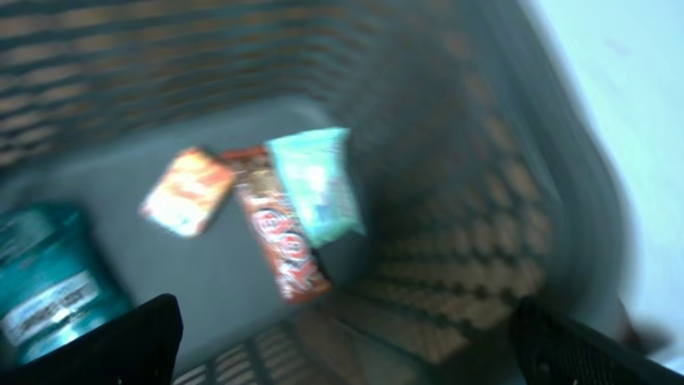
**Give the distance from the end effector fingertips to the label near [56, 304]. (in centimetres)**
29.3

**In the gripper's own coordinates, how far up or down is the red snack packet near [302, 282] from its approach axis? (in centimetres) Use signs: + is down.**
16.7

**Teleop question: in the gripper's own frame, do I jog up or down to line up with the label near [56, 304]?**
down

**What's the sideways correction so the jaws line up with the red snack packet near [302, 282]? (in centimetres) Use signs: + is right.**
-4.2

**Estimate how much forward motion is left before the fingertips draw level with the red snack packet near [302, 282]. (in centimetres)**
20.8

